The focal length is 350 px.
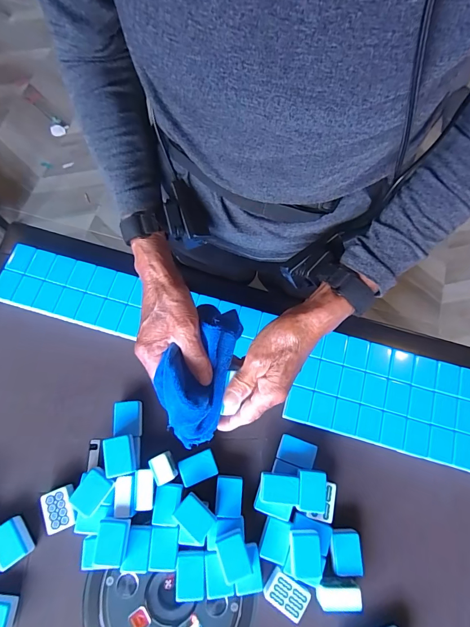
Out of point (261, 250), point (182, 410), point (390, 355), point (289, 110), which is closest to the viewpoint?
point (289, 110)

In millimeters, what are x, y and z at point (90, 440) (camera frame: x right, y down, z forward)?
(-227, 200, 553)

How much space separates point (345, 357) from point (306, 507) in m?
0.235

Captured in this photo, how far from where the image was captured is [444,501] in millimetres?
546

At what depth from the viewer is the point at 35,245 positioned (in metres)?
0.624

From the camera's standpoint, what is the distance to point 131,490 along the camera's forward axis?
0.497m

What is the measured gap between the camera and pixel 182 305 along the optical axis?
0.370 m

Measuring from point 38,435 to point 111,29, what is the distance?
549mm

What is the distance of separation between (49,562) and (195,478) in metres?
0.234

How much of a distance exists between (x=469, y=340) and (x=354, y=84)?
63.12 inches

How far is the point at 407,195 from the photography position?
34.3 cm

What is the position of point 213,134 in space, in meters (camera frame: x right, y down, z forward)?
(-0.017, -0.148, 0.291)

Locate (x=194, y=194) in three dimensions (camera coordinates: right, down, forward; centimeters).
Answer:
(-4.6, -13.5, 39.9)

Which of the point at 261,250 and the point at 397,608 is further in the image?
the point at 397,608

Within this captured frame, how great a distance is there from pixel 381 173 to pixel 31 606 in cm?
70.4

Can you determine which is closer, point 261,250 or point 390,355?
point 261,250

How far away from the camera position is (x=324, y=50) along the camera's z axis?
189 millimetres

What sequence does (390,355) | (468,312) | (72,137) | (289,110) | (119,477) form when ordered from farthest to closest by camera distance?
(72,137), (468,312), (390,355), (119,477), (289,110)

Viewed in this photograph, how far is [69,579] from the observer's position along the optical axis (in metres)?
0.500

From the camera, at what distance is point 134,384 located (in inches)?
22.77

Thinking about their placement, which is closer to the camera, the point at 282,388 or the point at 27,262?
the point at 282,388

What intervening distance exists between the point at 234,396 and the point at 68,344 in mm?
379

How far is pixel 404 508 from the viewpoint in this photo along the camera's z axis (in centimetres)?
54.2
